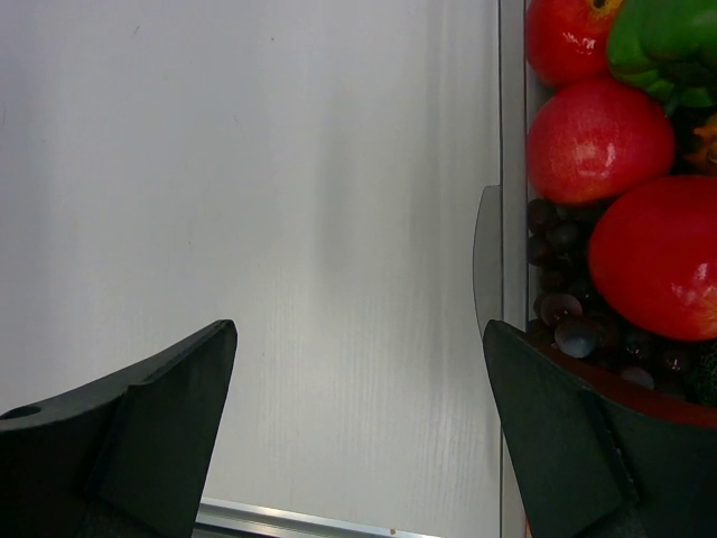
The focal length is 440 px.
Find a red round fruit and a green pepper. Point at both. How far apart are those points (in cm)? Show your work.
Red round fruit: pixel (653, 243), depth: about 20.6 cm
Green pepper: pixel (661, 39), depth: about 19.0 cm
Difference across the image: about 8.8 cm
Depth difference = 20.6 - 19.0 = 1.6 cm
Distance = sqrt(difference across the image^2 + depth difference^2) = sqrt(8.8^2 + 1.6^2) = 8.9 cm
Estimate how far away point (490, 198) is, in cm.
23.3
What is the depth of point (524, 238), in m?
0.234
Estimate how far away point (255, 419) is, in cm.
35.8
